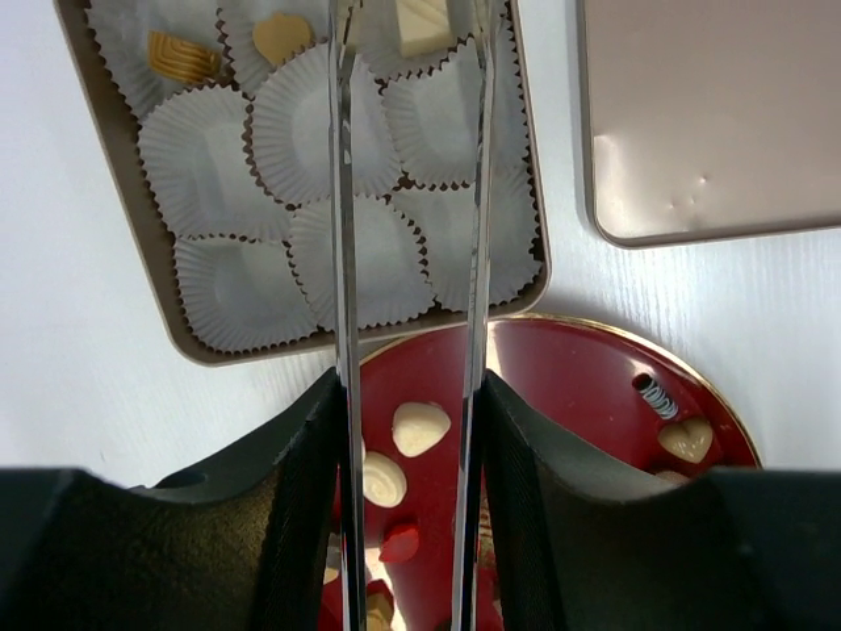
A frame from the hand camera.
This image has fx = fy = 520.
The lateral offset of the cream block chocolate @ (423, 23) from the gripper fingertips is 6 mm right.
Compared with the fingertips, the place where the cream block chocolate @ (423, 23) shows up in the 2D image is higher.
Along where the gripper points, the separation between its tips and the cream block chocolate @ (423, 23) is 169 mm.
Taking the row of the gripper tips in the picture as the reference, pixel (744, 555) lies below it.
